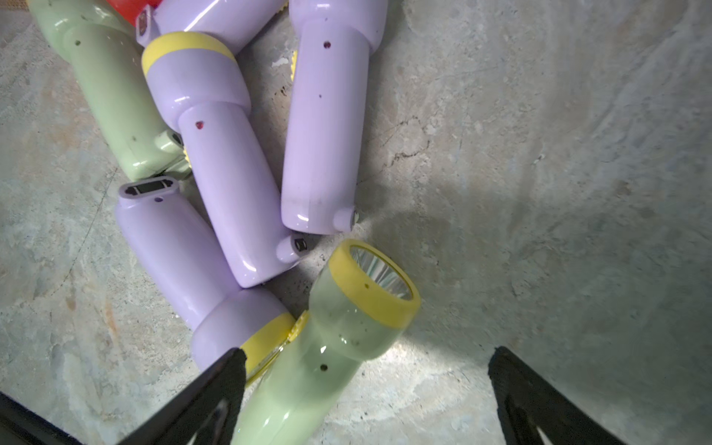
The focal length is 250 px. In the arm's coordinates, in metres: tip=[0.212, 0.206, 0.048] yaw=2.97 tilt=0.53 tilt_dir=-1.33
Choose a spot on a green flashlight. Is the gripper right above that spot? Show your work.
Green flashlight: pixel (364, 299)
Going straight down, the gripper lands at: (365, 359)
Gap right in the image: about 0.000 m
Gap up in the image: about 0.022 m
Image right, in the arm's axes = (cos(yaw), sin(yaw)) = (cos(2.97), sin(2.97)) = (-0.985, 0.171)
Image up, in the arm's axes = (-sin(yaw), cos(yaw)) = (-0.171, -0.985)
Move = gap right * image right + gap up * image up = 0.000 * (-0.985, 0.171) + 0.022 * (-0.171, -0.985) = (-0.004, -0.022) m
Target = tip + move = (0.212, 0.206) + (-0.004, -0.022) = (0.208, 0.184) m
Length of the move = sqrt((-0.004)^2 + (-0.022)^2) = 0.022 m
Lined up (within 0.02 m)? 0.022 >= 0.02, so no
